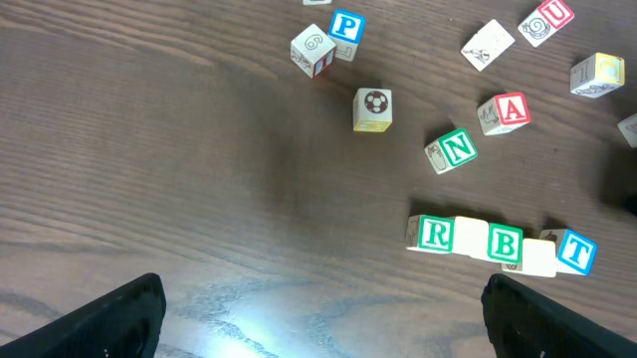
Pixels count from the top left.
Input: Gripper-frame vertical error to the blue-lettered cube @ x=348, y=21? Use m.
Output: Shift 0.07 meters up.
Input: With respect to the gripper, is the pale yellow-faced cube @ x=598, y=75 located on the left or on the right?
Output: Right, as far as I can tell.
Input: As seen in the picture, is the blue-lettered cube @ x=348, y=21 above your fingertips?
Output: Yes.
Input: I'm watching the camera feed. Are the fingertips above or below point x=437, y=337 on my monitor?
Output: The fingertips appear above point x=437, y=337 in the shot.
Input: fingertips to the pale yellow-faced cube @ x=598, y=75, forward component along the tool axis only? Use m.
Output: About 0.25 meters along the axis.
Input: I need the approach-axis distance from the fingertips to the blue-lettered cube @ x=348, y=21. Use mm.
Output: 260 millimeters along the approach axis.
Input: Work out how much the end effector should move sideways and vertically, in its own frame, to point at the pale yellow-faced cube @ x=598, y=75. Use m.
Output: You'd move 0.27 meters right and 0.03 meters up.
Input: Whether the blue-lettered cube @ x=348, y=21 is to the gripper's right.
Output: Yes
